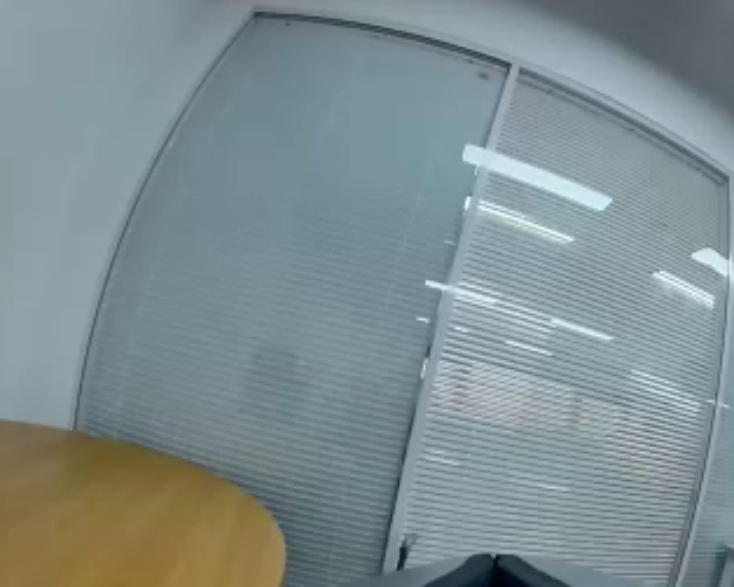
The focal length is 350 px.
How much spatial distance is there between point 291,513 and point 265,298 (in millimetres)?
572

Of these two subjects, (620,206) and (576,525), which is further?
(620,206)

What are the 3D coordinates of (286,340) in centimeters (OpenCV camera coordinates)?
(-21.6, 11.9, 97.8)

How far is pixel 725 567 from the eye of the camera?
1.810 feet

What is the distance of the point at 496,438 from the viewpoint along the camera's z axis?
2.778ft

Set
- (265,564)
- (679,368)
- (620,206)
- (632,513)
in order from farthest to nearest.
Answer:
1. (620,206)
2. (679,368)
3. (632,513)
4. (265,564)

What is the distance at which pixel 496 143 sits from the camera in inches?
43.96

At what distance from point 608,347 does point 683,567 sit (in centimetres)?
83.7

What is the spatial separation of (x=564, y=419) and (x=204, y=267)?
1.116 meters

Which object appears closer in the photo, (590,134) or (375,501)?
(375,501)

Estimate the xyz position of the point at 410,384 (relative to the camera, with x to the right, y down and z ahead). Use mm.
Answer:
(106, 238, 915)

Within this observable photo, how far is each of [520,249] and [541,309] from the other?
19.8 cm

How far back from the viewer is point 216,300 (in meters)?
1.027

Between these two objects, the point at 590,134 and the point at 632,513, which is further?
the point at 590,134

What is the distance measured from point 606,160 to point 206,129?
1.363 metres

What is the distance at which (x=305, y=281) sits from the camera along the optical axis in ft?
3.353

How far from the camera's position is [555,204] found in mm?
1038

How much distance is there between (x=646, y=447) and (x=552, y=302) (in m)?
0.567

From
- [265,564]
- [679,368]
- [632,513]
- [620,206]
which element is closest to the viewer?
[265,564]

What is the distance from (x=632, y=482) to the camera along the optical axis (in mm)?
751

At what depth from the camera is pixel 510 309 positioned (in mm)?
949

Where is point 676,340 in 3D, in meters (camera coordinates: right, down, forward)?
(1.011, 0.109, 0.868)

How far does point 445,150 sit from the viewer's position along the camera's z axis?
1.119 meters
